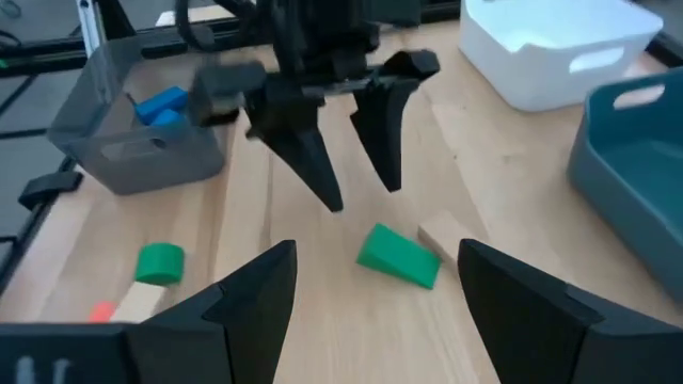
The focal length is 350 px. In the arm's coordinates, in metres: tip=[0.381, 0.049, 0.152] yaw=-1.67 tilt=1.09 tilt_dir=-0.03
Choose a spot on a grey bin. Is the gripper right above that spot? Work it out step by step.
Grey bin: pixel (141, 158)
Going straight down, the gripper lands at: (389, 380)
Gap right in the image ≈ -0.214 m
Gap up in the image ≈ 0.179 m
Image right, in the arm's axes = (cos(yaw), sin(yaw)) = (cos(-1.67), sin(-1.67)) = (-0.099, -0.995)
Image up, in the arm's axes = (-sin(yaw), cos(yaw)) = (0.995, -0.099)
Move = gap right × image right + gap up × image up = -0.214 × (-0.099, -0.995) + 0.179 × (0.995, -0.099) = (0.199, 0.195) m
Goal = tip + move = (0.381, 0.049) + (0.199, 0.195) = (0.580, 0.244) m
Distance to move = √(0.199² + 0.195²) = 0.279 m
Lined up (within 0.02 m)? 0.279 ≥ 0.02, so no
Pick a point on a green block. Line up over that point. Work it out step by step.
Green block: pixel (392, 255)
Going straight down, the gripper lands at: (389, 380)
Gap right in the image ≈ 0.009 m
Gap up in the image ≈ 0.083 m
Image right, in the arm's axes = (cos(yaw), sin(yaw)) = (cos(-1.67), sin(-1.67)) = (-0.099, -0.995)
Image up, in the arm's axes = (-sin(yaw), cos(yaw)) = (0.995, -0.099)
Move = gap right × image right + gap up × image up = 0.009 × (-0.099, -0.995) + 0.083 × (0.995, -0.099) = (0.082, -0.017) m
Goal = tip + move = (0.381, 0.049) + (0.082, -0.017) = (0.463, 0.032) m
Distance to move = √(0.082² + (-0.017)²) = 0.084 m
Lined up to begin with (within 0.02 m)? 0.084 ≥ 0.02, so no
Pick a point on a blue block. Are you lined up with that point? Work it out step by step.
Blue block: pixel (172, 99)
Going straight down, the gripper lands at: (389, 380)
Gap right in the image ≈ -0.242 m
Gap up in the image ≈ 0.314 m
Image right, in the arm's axes = (cos(yaw), sin(yaw)) = (cos(-1.67), sin(-1.67)) = (-0.099, -0.995)
Image up, in the arm's axes = (-sin(yaw), cos(yaw)) = (0.995, -0.099)
Move = gap right × image right + gap up × image up = -0.242 × (-0.099, -0.995) + 0.314 × (0.995, -0.099) = (0.336, 0.210) m
Goal = tip + move = (0.381, 0.049) + (0.336, 0.210) = (0.717, 0.259) m
Distance to move = √(0.336² + 0.210²) = 0.396 m
Lined up (within 0.02 m)? 0.396 ≥ 0.02, so no
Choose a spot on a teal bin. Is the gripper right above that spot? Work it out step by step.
Teal bin: pixel (646, 214)
Going straight down, the gripper lands at: (389, 380)
Gap right in the image ≈ 0.186 m
Gap up in the image ≈ 0.089 m
Image right, in the arm's axes = (cos(yaw), sin(yaw)) = (cos(-1.67), sin(-1.67)) = (-0.099, -0.995)
Image up, in the arm's axes = (-sin(yaw), cos(yaw)) = (0.995, -0.099)
Move = gap right × image right + gap up × image up = 0.186 × (-0.099, -0.995) + 0.089 × (0.995, -0.099) = (0.070, -0.194) m
Goal = tip + move = (0.381, 0.049) + (0.070, -0.194) = (0.451, -0.145) m
Distance to move = √(0.070² + (-0.194)²) = 0.206 m
Lined up (within 0.02 m)? 0.206 ≥ 0.02, so no
